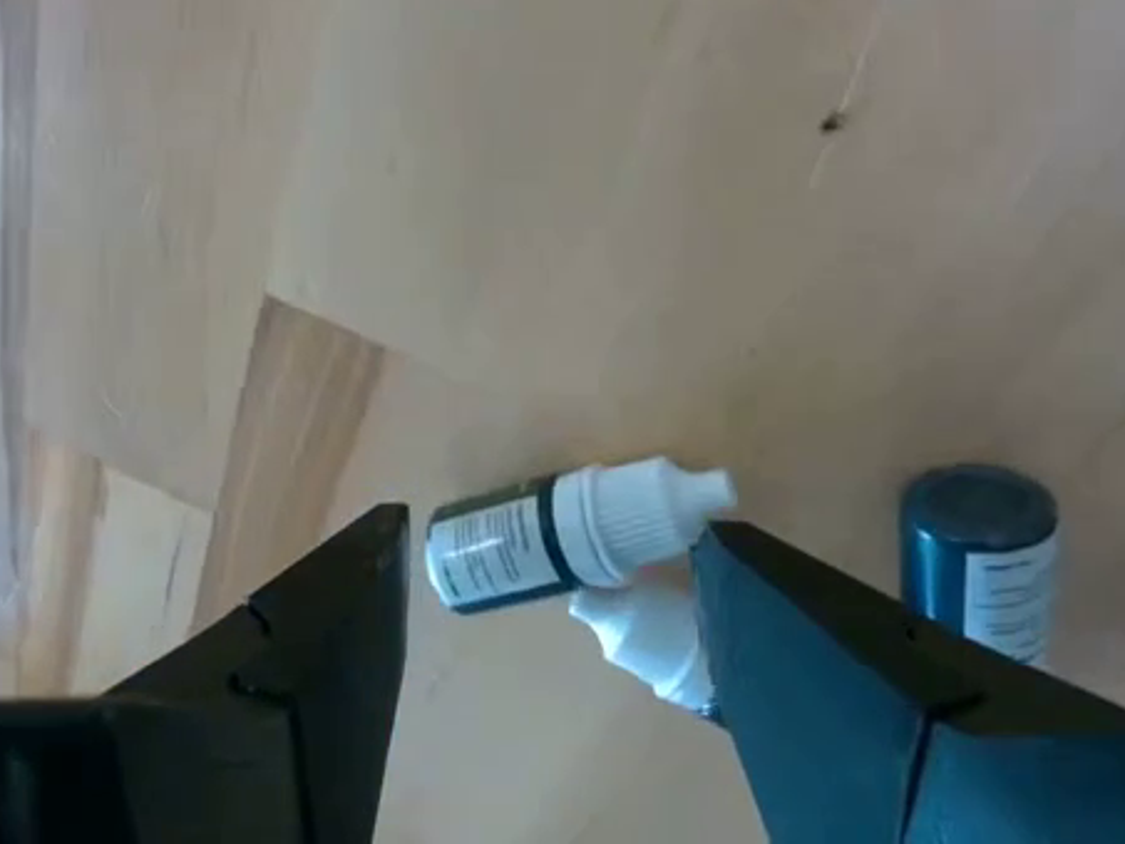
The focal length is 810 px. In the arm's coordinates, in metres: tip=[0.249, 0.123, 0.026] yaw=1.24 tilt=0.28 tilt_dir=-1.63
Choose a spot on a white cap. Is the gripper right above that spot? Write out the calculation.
White cap: pixel (632, 510)
Spot straight below the gripper: (577, 499)
Offset right in the picture ≈ 0.009 m
Offset up in the picture ≈ 0.000 m
Picture right, in the arm's axes = (cos(yaw), sin(yaw)) = (cos(1.24), sin(1.24)) = (0.325, 0.946)
Picture up, in the arm's axes = (-sin(yaw), cos(yaw)) = (-0.946, 0.325)
Move = offset right × picture right + offset up × picture up = 0.009 × (0.325, 0.946) + 0.000 × (-0.946, 0.325) = (0.003, 0.009) m
New position = tip + move = (0.249, 0.123) + (0.003, 0.009) = (0.252, 0.132) m
Length of the move = √(0.003² + 0.009²) = 0.009 m
Lined up (within 0.02 m)? 0.009 < 0.02, so yes
